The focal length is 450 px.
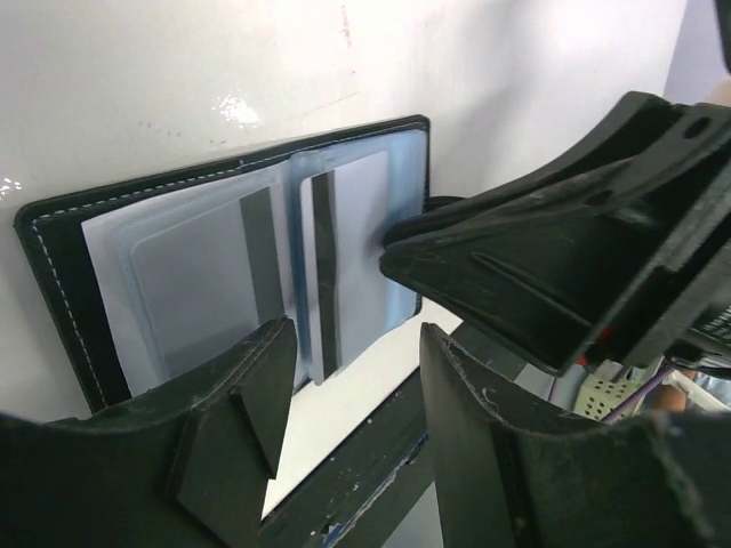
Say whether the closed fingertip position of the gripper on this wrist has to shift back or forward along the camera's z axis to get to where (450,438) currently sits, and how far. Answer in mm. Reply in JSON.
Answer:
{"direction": "back", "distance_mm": 65}

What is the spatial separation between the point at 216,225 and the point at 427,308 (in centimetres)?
15.6

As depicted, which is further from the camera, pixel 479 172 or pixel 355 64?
pixel 479 172

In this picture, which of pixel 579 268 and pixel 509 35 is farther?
pixel 509 35

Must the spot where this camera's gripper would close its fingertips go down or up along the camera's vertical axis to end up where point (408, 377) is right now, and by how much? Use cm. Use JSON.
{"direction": "down", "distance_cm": 4.4}

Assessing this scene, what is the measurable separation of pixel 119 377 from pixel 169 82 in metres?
0.083

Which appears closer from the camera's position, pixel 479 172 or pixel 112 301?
pixel 112 301

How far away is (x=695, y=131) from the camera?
14.1 cm

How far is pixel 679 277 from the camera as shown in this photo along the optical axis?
0.492 ft

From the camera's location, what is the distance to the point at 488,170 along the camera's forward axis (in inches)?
10.34

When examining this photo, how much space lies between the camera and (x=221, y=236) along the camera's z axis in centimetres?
13.5

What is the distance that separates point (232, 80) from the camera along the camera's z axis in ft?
0.423

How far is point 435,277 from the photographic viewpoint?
0.576ft

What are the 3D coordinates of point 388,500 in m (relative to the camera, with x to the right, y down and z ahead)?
(0.013, 0.153, 0.306)

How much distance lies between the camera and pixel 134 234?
11.7 cm

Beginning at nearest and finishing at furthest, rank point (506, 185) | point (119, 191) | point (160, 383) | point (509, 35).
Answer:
point (119, 191)
point (160, 383)
point (506, 185)
point (509, 35)

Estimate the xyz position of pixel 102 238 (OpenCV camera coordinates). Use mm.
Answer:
(-68, -10, 112)

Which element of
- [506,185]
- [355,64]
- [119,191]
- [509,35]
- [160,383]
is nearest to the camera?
[119,191]

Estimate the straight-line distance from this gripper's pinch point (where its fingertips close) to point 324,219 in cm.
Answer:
4.2

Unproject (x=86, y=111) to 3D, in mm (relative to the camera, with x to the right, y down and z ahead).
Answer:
(-67, -39, 104)

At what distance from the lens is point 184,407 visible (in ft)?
0.247

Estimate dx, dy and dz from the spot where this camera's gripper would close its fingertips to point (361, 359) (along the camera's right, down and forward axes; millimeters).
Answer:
(0, 25, 79)

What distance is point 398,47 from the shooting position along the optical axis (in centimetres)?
17.4

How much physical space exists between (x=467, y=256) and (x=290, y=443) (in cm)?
11.9

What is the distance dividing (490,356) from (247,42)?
0.983ft

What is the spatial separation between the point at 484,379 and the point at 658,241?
91mm

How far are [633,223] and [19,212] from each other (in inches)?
6.68
